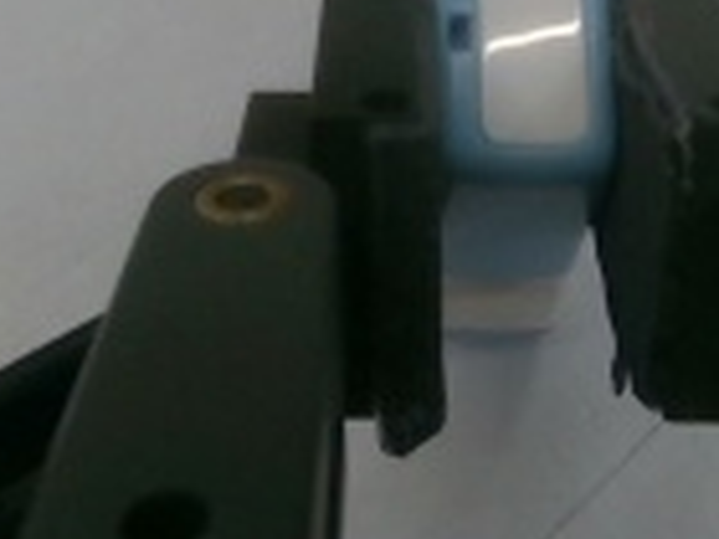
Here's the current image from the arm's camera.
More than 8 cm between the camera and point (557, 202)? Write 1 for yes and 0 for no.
1
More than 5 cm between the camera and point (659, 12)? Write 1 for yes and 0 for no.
1
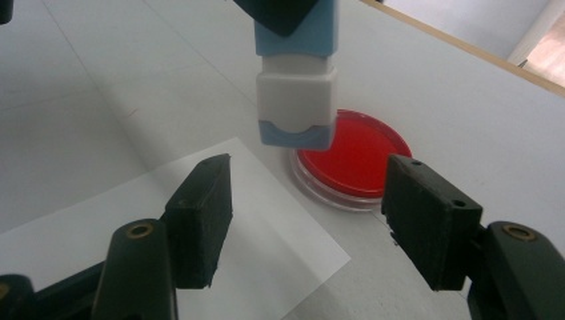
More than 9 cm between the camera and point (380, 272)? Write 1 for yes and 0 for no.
1
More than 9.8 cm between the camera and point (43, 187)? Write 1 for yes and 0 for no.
1
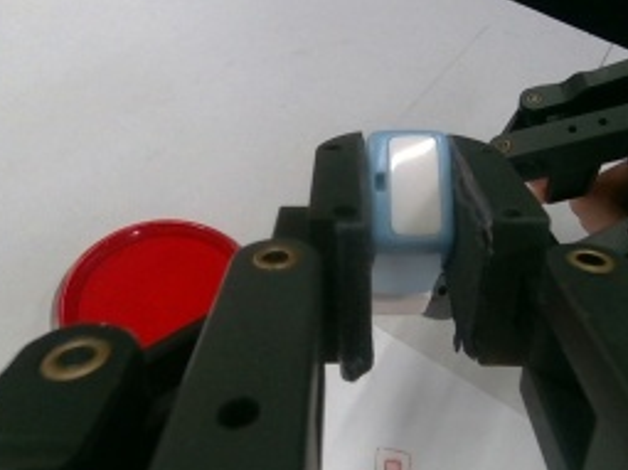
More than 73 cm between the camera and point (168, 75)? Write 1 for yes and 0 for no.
0
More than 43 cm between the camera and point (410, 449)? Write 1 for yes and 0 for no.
0
